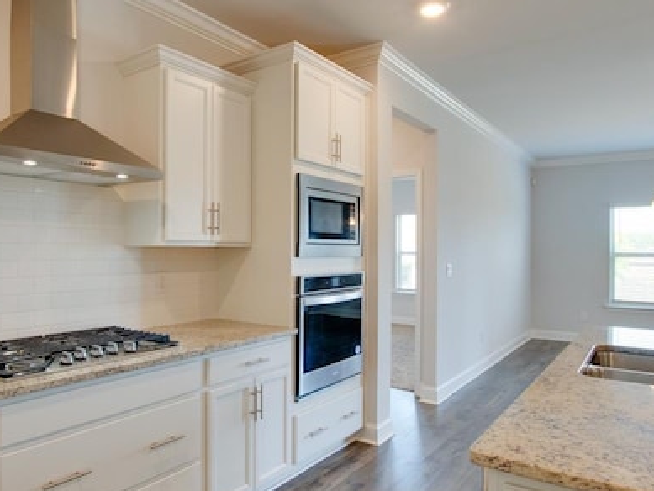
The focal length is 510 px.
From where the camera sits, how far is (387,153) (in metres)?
3.64

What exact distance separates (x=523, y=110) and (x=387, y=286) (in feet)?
8.67

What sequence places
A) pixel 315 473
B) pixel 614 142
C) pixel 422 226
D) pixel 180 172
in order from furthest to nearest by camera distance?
pixel 614 142, pixel 422 226, pixel 315 473, pixel 180 172

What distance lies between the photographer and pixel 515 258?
7053mm

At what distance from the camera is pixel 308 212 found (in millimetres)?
2910

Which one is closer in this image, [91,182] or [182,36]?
[91,182]

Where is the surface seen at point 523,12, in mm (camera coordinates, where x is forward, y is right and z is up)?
(3076, 1114, 1342)

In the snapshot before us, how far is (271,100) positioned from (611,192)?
619cm

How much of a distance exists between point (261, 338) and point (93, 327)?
84cm

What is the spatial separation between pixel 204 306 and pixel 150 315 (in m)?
0.40

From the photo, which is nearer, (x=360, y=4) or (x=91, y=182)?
(x=91, y=182)

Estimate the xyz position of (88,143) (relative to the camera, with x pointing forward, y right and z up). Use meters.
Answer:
(1.98, -0.98, 0.42)

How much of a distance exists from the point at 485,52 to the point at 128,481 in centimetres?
342

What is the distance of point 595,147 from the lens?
6961mm

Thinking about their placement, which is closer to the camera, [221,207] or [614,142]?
[221,207]

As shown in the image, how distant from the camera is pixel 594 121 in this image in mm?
5628

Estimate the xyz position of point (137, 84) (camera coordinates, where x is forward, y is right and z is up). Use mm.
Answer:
(2462, -963, 809)

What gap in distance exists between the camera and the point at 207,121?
8.67 feet

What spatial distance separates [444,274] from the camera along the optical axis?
4669 millimetres

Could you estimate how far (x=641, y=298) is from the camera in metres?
7.34

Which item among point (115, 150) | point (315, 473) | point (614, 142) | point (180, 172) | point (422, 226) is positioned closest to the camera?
point (115, 150)

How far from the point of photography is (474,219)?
18.0 ft

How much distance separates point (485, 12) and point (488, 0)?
5.6 inches
